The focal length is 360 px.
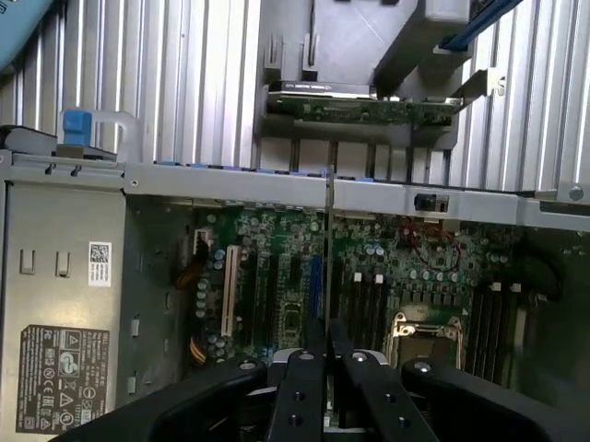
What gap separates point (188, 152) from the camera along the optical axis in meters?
0.366

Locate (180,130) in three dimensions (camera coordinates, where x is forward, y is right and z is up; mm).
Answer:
(365, -115, 96)

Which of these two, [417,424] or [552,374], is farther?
[552,374]

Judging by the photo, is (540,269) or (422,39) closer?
(422,39)

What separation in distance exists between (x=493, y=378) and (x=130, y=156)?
39.0cm

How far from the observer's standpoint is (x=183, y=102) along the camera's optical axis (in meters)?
0.364

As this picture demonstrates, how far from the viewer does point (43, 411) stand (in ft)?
0.687

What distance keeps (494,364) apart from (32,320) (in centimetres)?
39.7

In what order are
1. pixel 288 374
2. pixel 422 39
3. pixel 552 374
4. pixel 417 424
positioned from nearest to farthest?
pixel 417 424 < pixel 288 374 < pixel 422 39 < pixel 552 374

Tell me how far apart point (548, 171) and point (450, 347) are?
0.213 metres

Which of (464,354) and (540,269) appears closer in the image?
(540,269)

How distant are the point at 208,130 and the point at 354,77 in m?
0.155

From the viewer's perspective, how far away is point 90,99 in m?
0.360

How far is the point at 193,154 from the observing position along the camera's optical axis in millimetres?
366

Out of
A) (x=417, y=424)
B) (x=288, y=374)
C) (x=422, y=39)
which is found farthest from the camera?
(x=422, y=39)

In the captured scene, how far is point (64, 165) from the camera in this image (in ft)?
0.661

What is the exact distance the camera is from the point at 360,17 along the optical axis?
1.177 ft

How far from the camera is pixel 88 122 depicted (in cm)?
20.9

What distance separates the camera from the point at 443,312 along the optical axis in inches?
14.27

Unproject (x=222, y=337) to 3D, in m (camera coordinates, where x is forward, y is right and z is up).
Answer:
(0.357, -0.071, -0.111)

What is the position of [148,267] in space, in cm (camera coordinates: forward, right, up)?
(25.2, -10.1, -2.9)

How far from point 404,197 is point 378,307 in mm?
182

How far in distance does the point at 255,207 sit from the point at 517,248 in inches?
10.45
